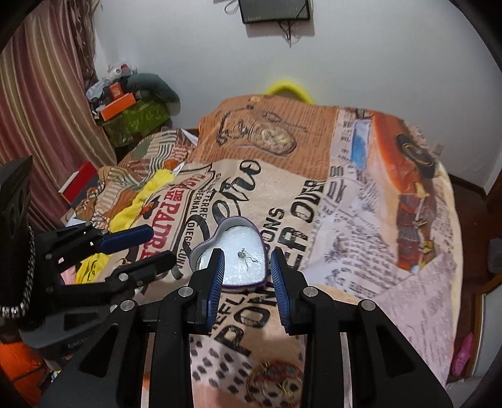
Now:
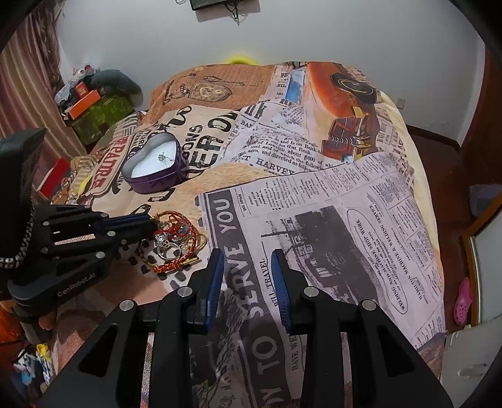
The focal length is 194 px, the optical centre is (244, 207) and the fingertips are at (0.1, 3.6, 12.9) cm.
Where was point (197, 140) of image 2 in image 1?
[278, 230]
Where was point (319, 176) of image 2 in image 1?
[392, 293]
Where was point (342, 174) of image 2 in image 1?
[408, 287]
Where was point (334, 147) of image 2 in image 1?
[406, 254]
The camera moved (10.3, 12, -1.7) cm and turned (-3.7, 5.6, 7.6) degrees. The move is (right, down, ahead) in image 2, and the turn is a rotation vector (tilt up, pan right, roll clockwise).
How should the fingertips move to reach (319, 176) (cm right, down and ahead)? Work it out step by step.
Match in image 1: (392, 293)
Lens distortion: too large to triangulate
Depth ≈ 23.5 cm
Right of the camera ≈ 9.6 cm
Down from the camera ≈ -4.1 cm
From the fingertips = (right, down, depth) − fingertips = (9.6, -4.1, 23.5) − (0.1, 3.6, 12.9) = (9.5, -7.7, 10.6) cm
Is that point where the fingertips would close? no
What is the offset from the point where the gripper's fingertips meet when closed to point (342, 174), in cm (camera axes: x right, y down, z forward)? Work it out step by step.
Match in image 1: (408, 287)
Lens distortion: too large to triangulate
Depth ≈ 23.7 cm
Right of the camera ≈ 13.3 cm
Down from the camera ≈ -4.6 cm
From the fingertips = (right, down, depth) − fingertips = (13.3, -4.6, 23.7) − (0.1, 3.6, 12.9) = (13.2, -8.2, 10.8) cm
Is that point where the fingertips would close? no
